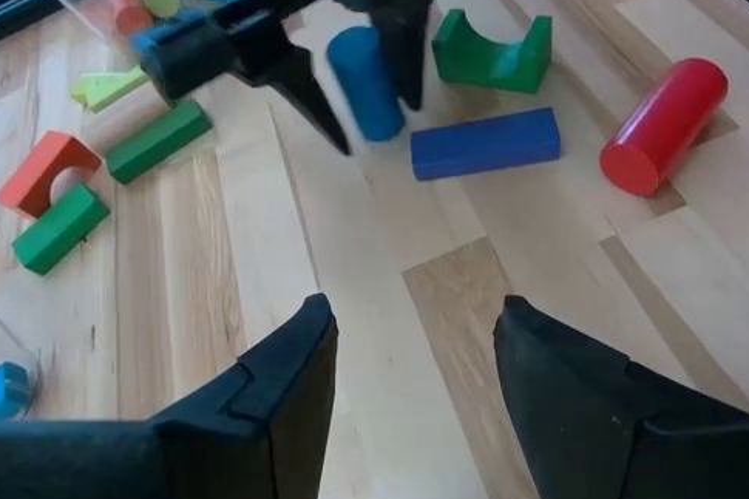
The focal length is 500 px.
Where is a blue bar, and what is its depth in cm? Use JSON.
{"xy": [482, 141], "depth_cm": 25.8}
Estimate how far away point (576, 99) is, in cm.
27.1
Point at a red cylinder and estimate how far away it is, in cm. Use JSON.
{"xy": [664, 104], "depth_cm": 22.2}
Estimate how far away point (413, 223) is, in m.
0.26
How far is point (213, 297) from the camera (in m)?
0.28
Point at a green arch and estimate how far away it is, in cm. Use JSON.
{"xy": [490, 48], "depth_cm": 29.3}
